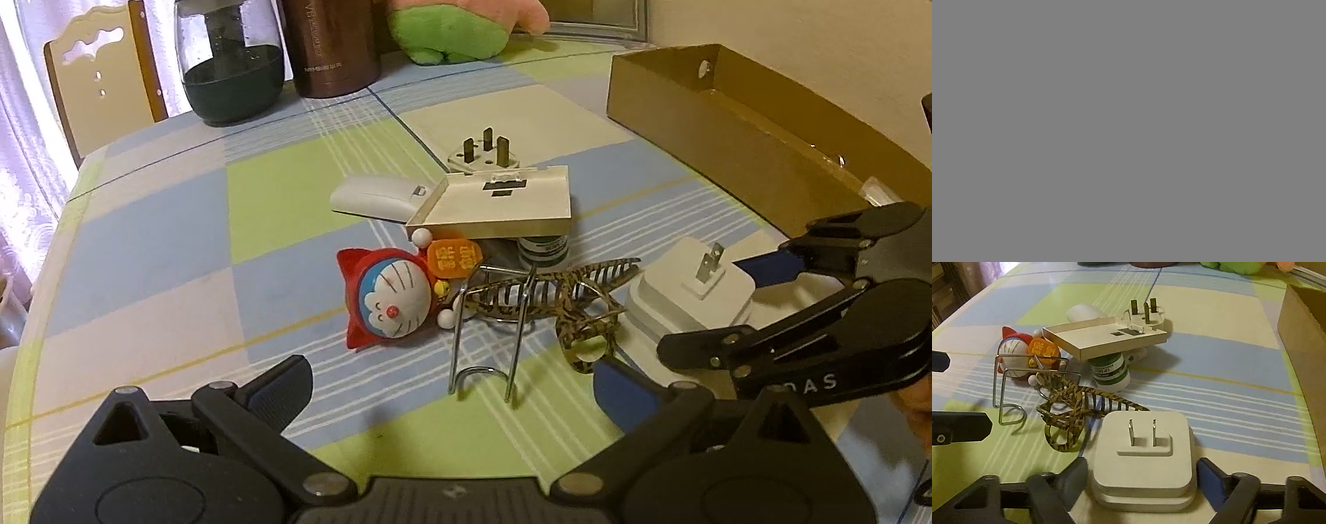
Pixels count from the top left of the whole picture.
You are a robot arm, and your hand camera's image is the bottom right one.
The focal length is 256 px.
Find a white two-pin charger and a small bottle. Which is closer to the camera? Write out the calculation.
White two-pin charger: at (1142, 459), depth ≈ 14.4 cm
Small bottle: at (1110, 370), depth ≈ 21.1 cm
Depths: 14.4 < 21.1
Closer: white two-pin charger
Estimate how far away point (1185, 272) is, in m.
0.432
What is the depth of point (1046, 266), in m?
0.514
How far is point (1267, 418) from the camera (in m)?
0.194
